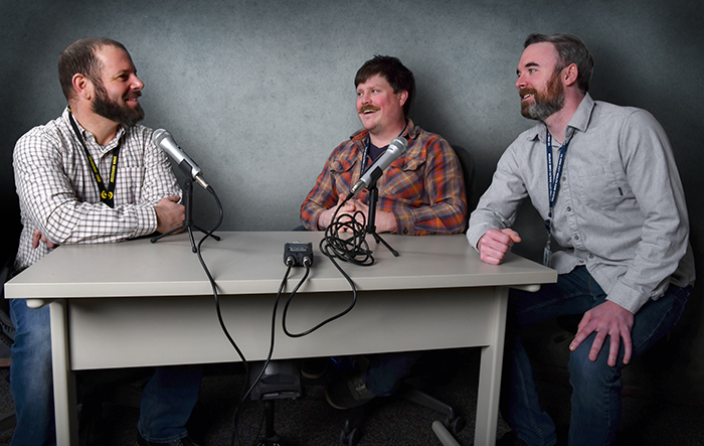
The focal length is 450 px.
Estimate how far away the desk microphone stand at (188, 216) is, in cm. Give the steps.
Edge pixels: (209, 185), (193, 253)
Real size across the view ~ 17.7 cm
Apparent size = sqrt((209 - 193)**2 + (253 - 185)**2) = 70 px
Depth = focal length * real size / apparent size = 450 * 17.7 / 70 = 113.8 cm
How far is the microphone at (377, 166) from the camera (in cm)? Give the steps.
Edge pixels: (406, 139), (347, 199)
Real size across the view ~ 21.0 cm
Apparent size = sqrt((406 - 347)**2 + (199 - 139)**2) = 84 px
Depth = focal length * real size / apparent size = 450 * 21.0 / 84 = 112.5 cm
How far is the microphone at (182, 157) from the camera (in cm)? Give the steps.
Edge pixels: (154, 130), (208, 187)
Real size across the view ~ 19.8 cm
Apparent size = sqrt((208 - 154)**2 + (187 - 130)**2) = 79 px
Depth = focal length * real size / apparent size = 450 * 19.8 / 79 = 112.8 cm
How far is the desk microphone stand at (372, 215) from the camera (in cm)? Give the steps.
Edge pixels: (374, 183), (397, 257)
Real size across the view ~ 19.2 cm
Apparent size = sqrt((397 - 374)**2 + (257 - 183)**2) = 77 px
Depth = focal length * real size / apparent size = 450 * 19.2 / 77 = 112.2 cm
